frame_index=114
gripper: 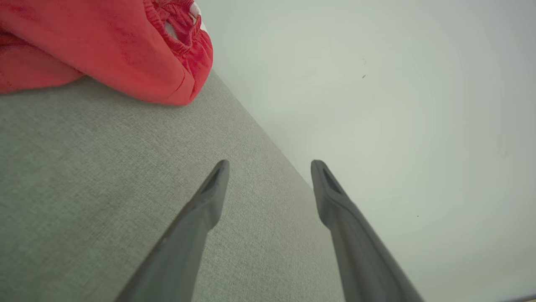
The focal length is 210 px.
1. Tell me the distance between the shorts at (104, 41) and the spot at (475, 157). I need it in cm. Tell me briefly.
Somewhere around 83.6 cm.
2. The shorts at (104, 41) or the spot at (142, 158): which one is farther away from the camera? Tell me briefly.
Looks like the spot at (142, 158).
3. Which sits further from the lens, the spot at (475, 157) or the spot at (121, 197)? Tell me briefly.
I'd go with the spot at (475, 157).
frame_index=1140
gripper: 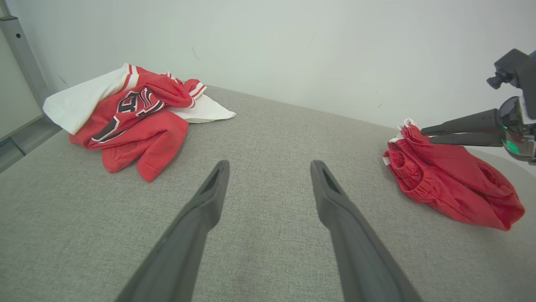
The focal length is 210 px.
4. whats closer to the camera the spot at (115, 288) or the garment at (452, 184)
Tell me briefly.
Should be the spot at (115, 288).
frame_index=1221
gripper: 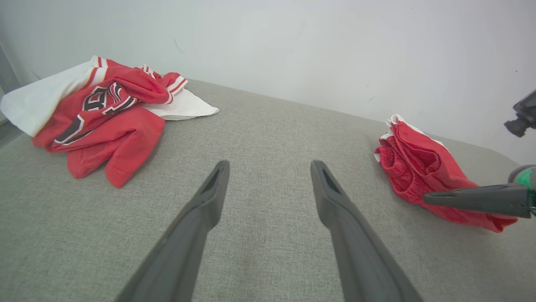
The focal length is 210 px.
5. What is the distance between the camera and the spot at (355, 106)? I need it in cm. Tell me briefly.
About 62.1 cm from the camera.
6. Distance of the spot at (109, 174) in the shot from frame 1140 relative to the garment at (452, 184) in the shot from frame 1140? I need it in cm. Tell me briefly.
40.3 cm or so.
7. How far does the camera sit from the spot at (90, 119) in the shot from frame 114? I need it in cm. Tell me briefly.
14.7 cm from the camera.
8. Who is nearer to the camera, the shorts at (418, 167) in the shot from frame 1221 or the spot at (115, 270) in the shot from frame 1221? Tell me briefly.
The spot at (115, 270) in the shot from frame 1221, by the look of it.
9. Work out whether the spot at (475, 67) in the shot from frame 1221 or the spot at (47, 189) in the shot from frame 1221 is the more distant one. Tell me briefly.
That's the spot at (475, 67) in the shot from frame 1221.
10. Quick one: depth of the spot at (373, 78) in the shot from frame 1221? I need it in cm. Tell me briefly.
I'd say 56.9 cm.
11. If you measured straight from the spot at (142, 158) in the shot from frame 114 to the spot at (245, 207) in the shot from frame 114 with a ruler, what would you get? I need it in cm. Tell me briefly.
About 12.0 cm apart.
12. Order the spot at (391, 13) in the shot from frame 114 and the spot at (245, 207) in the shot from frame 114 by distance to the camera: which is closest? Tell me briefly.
The spot at (245, 207) in the shot from frame 114 is nearer.
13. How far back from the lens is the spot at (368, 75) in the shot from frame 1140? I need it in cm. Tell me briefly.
Looks like 56.8 cm.
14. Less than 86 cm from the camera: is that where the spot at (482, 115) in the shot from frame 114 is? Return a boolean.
true
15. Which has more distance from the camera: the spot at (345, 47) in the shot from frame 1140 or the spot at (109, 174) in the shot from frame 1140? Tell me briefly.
Looks like the spot at (345, 47) in the shot from frame 1140.
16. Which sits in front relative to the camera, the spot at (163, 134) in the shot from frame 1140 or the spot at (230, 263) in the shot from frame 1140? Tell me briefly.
The spot at (230, 263) in the shot from frame 1140 is the nearer one.
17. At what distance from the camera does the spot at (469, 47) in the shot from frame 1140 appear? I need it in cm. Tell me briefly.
The spot at (469, 47) in the shot from frame 1140 sits about 51.0 cm away.
